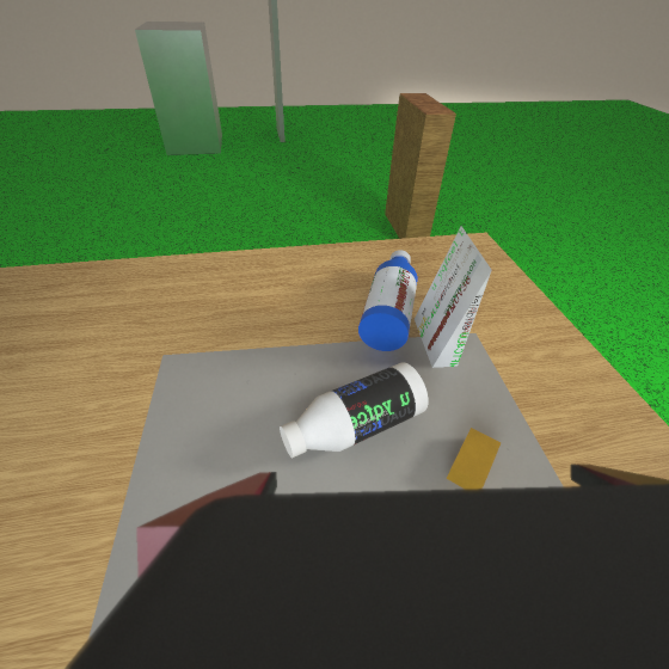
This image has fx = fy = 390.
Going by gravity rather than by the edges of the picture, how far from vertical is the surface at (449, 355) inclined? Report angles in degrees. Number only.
0
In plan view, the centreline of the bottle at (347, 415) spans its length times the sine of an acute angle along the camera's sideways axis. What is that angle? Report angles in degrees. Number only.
60
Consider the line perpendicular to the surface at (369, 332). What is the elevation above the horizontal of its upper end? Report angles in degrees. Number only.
0
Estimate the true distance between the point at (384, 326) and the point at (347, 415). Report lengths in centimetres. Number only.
14.0
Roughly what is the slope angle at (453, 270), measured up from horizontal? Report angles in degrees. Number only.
77
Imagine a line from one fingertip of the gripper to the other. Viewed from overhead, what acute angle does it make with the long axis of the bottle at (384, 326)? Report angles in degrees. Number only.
75
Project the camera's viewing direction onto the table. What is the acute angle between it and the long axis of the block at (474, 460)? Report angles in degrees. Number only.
33
